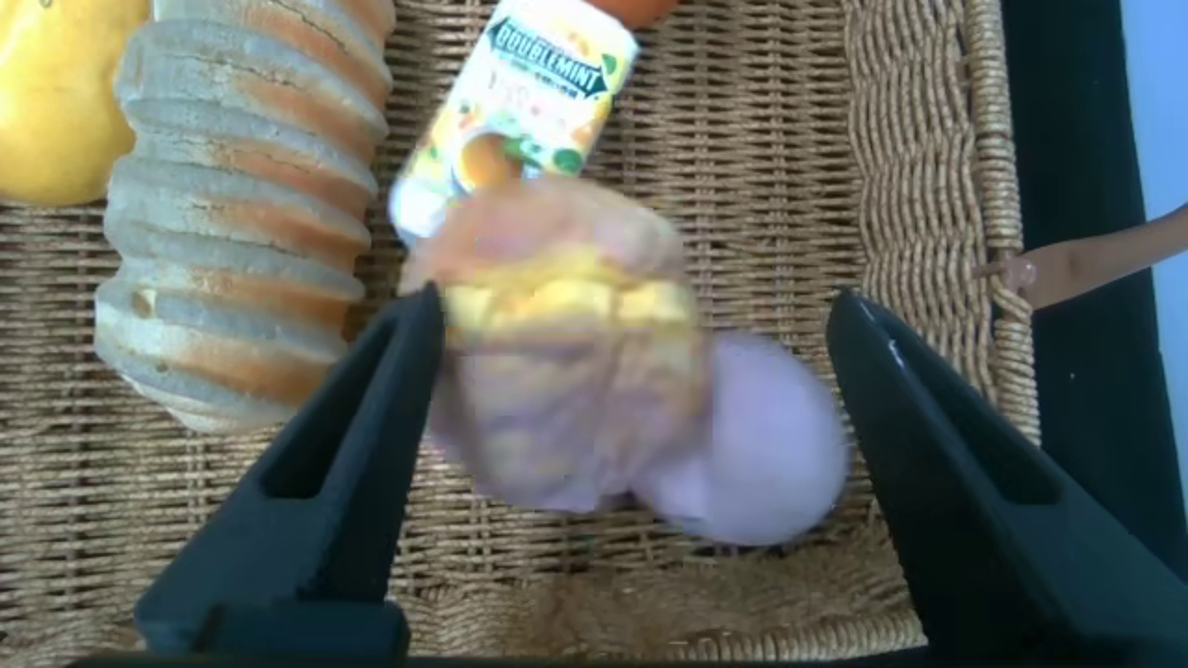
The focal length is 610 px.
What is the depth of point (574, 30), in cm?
17.1
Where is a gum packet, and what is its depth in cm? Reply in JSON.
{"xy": [529, 93], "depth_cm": 16.6}
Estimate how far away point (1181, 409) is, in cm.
26.4
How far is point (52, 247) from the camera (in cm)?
18.1
